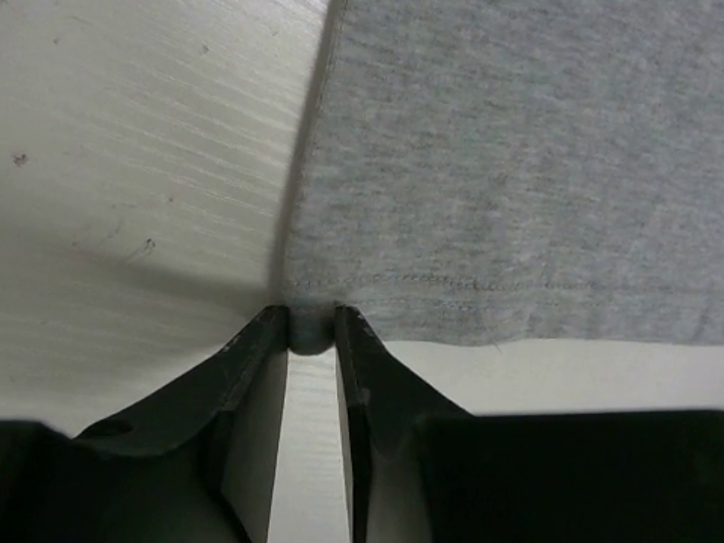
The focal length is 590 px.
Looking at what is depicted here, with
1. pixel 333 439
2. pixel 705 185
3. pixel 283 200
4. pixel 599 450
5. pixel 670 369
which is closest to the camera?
pixel 599 450

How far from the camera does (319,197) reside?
143 millimetres

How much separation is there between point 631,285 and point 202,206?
0.511 ft

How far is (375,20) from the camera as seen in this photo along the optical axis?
131 millimetres

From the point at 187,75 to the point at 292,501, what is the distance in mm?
132

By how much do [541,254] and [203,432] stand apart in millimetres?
132

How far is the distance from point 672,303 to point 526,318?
0.075 m

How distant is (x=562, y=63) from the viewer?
0.158 metres

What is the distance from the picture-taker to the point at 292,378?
0.539 ft

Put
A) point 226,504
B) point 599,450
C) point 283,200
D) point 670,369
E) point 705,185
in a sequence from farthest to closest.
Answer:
point 670,369 > point 705,185 > point 283,200 > point 226,504 > point 599,450

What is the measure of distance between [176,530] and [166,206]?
0.253 feet

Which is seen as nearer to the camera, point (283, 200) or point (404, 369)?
point (404, 369)

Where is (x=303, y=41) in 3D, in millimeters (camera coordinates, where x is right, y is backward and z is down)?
(-13, -126, -50)

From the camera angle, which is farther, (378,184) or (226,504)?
(378,184)

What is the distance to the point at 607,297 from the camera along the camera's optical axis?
0.685 feet

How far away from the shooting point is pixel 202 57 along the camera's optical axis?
118 millimetres

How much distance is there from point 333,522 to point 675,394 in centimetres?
16.0

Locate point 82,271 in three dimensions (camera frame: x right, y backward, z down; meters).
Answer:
(-0.062, -0.125, 0.000)

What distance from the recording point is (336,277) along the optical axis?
0.503 ft

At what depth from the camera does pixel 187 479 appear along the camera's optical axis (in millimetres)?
73

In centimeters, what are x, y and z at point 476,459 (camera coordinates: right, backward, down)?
(0.8, -4.0, 1.3)

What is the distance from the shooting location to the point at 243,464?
0.330ft

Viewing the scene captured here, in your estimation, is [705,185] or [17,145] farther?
[705,185]
